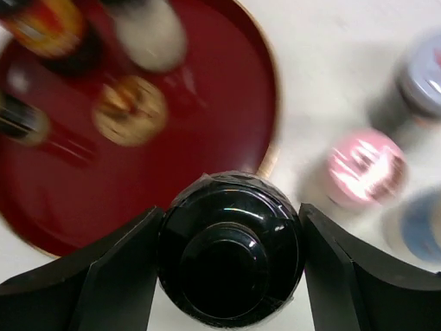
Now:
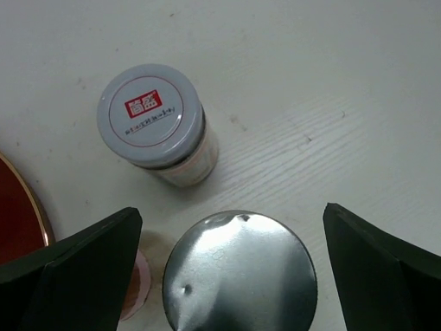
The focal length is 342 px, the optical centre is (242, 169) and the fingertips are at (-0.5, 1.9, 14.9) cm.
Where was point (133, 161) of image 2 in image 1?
[407, 85]
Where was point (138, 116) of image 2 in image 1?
[439, 59]
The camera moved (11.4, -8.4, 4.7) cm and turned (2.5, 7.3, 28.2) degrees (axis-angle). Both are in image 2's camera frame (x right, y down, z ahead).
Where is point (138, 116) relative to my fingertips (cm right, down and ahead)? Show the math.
In image 1: (439, 59)
Lens distortion: small
Without the rotation = (439, 59) rotated by (-2.5, -7.3, -28.2) degrees = (318, 16)
Parallax in x = 318 − 138 = 180 px
Pixels from centre = 318 − 242 = 76 px
Depth = (focal length × move right − pixels from centre × move ahead) / parallax = (342 × 11.4 − 76 × 4.7) / 180 = (3898.8 − 357.2) / 180 = 3541.6 / 180 = 19.7 cm
Right of the camera = (x − centre x) × depth / focal length = (138 − 242) × 19.7 / 342 = -6.0 cm
Down from the camera = (y − centre y) × depth / focal length = (116 − 169) × 19.7 / 342 = -3.1 cm
Offset = (right, down, depth) − fingertips = (-6.0, -3.1, 19.7) − (-0.5, 1.9, 14.9) = (-5.5, -5.0, 4.8) cm
Between the fingers? no
